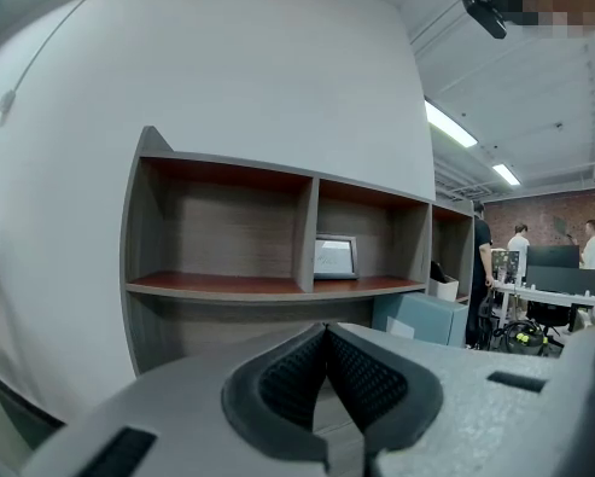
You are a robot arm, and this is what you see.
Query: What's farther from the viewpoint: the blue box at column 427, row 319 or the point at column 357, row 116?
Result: The point at column 357, row 116.
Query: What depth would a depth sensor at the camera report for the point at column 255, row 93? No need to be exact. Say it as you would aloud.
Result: Forty-one centimetres.
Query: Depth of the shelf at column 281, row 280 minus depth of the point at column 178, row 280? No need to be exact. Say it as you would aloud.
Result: Eight centimetres.
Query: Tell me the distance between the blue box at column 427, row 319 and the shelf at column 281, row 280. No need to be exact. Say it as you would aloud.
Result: Thirty-one centimetres.
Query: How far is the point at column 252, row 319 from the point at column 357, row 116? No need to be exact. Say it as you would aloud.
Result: Sixty-four centimetres.
